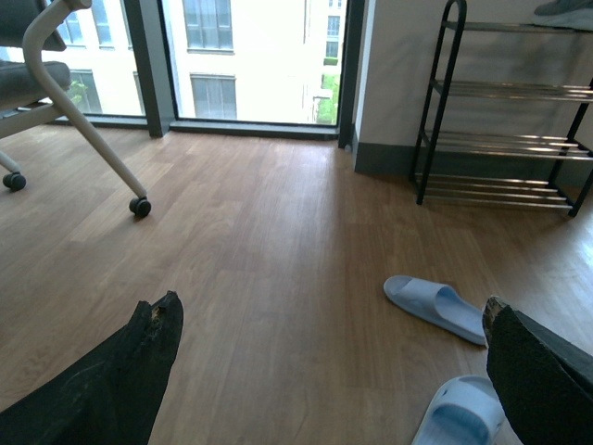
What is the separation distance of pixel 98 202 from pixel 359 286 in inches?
33.42

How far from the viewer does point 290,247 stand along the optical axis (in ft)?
3.115

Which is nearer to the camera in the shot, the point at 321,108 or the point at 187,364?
the point at 187,364

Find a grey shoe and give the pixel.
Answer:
(565, 10)

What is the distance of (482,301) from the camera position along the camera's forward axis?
790mm

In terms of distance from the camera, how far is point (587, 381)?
0.225ft

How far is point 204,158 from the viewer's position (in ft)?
4.756

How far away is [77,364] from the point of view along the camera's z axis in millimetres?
71

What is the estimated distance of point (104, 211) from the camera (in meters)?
1.101

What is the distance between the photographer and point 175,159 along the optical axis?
1.440 metres

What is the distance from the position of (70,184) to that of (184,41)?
869 millimetres

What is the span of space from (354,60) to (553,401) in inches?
58.64

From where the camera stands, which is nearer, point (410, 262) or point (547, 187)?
point (410, 262)

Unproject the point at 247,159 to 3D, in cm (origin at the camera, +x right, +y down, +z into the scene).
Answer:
(-18.6, -26.3, 144.1)

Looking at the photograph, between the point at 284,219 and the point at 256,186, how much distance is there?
0.229 meters

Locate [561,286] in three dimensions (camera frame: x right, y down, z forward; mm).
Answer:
(602, 134, 828)

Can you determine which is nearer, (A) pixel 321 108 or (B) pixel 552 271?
(B) pixel 552 271

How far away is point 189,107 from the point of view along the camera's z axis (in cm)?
185.5
